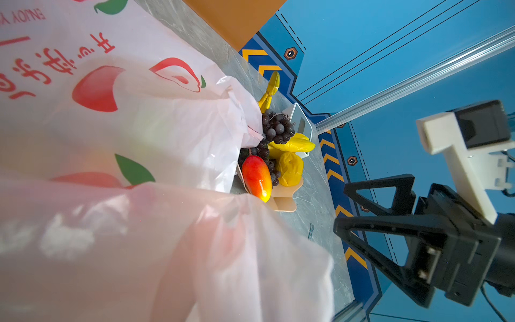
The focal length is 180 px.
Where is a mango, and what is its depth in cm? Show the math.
Pixel: (254, 169)
Edge pixels: (244, 182), (270, 175)
Apparent span = √((270 - 244)² + (182 - 175)²) = 27 px
Real span ≈ 4.7 cm
Depth = focal length · real span / apparent span = 180 · 4.7 / 27 = 31.3 cm
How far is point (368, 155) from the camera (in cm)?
80.1
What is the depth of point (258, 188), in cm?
31.0
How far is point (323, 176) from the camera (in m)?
0.792
